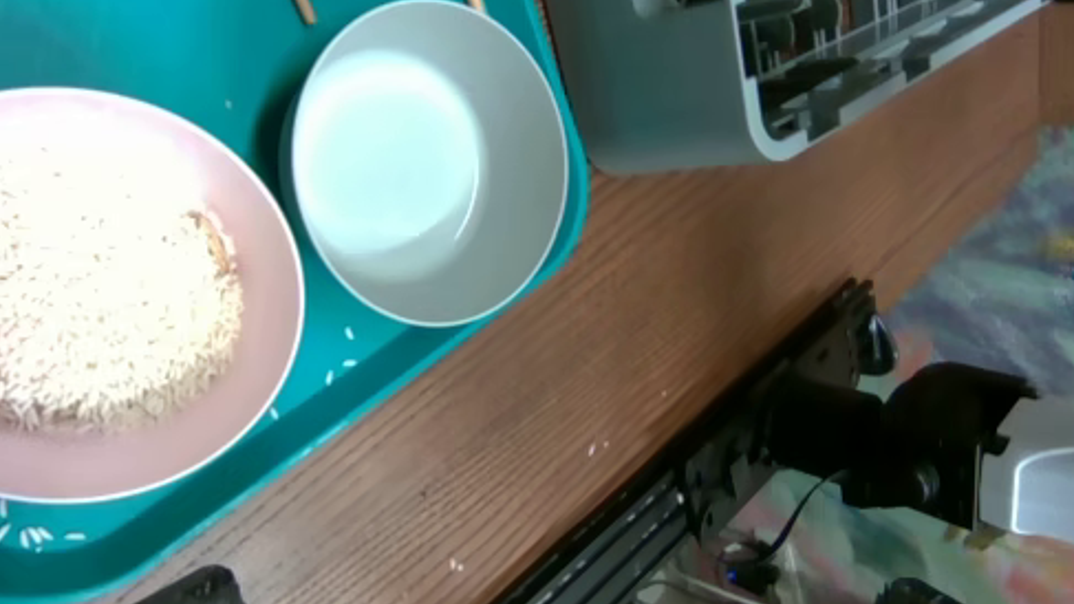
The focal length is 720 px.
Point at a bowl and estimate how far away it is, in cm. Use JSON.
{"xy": [38, 468], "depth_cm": 21.9}
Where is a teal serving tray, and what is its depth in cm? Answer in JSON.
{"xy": [170, 29], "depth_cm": 24.5}
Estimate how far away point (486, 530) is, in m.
0.381
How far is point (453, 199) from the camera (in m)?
0.324
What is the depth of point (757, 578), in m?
1.568
